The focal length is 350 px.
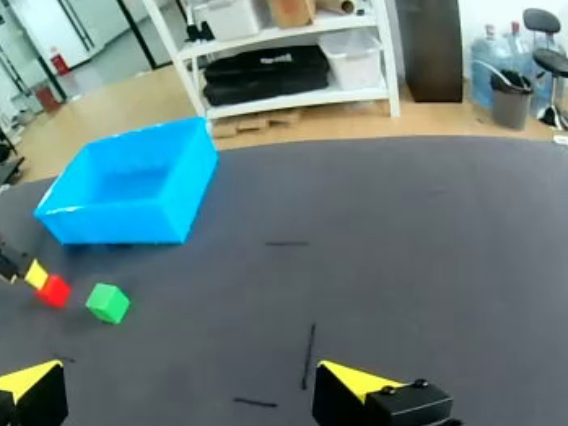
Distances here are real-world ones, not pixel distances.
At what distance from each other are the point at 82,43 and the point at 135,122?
6.213 feet

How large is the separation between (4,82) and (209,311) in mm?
4934

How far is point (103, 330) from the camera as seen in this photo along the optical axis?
31.6 centimetres

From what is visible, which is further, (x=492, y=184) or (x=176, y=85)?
(x=176, y=85)

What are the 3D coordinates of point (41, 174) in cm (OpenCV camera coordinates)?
(-188.4, -35.7, 223.6)

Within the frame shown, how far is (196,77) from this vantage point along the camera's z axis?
185.1cm

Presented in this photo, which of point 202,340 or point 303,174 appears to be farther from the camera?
point 303,174

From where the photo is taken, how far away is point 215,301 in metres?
0.321

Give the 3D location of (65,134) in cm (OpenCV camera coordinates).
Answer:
(-198.7, -80.6, 271.6)

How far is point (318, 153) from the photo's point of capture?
0.456m

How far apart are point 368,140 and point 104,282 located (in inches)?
15.19

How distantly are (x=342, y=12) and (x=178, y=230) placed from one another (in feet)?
5.141

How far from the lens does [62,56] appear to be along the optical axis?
3.221 metres

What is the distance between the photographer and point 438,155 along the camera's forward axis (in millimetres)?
406

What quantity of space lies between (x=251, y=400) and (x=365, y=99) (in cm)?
175.9

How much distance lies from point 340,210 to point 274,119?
1.633m

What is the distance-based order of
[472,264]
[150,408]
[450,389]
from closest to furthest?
[450,389], [150,408], [472,264]

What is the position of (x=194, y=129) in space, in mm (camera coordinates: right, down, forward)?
(-110, -109, 423)

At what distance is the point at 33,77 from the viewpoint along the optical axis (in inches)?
129.58

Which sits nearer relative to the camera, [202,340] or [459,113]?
[202,340]

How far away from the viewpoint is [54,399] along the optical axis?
7.9 centimetres

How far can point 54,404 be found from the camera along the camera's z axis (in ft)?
0.259

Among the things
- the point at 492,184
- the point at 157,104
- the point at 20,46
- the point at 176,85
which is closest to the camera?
the point at 492,184
